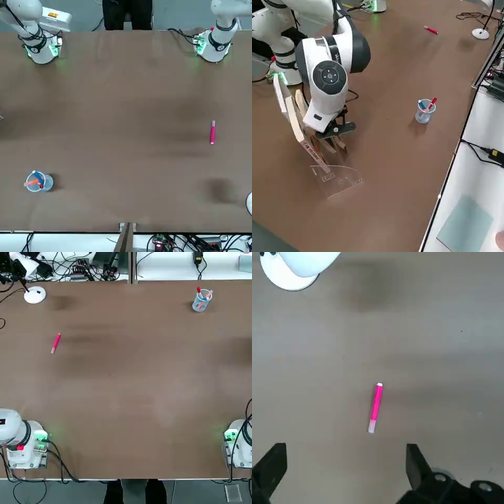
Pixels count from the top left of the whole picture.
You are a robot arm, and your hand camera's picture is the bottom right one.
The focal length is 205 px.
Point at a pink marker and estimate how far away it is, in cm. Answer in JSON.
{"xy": [376, 408], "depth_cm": 52.1}
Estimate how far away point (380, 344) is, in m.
0.506
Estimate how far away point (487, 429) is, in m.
0.546
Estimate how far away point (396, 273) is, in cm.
48.1
